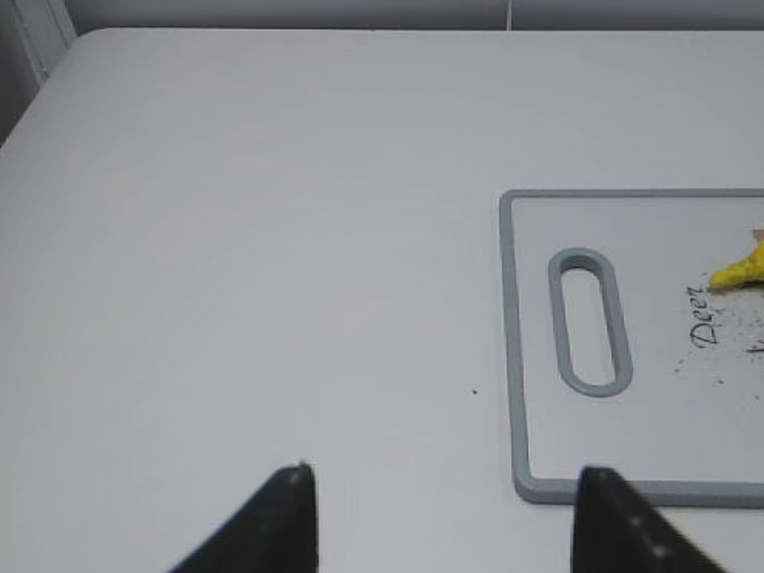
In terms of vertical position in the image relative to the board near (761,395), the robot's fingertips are further down.
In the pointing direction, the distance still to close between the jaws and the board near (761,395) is 26.2 cm.
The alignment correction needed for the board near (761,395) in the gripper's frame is 17.0 cm to the right and 10.4 cm down.
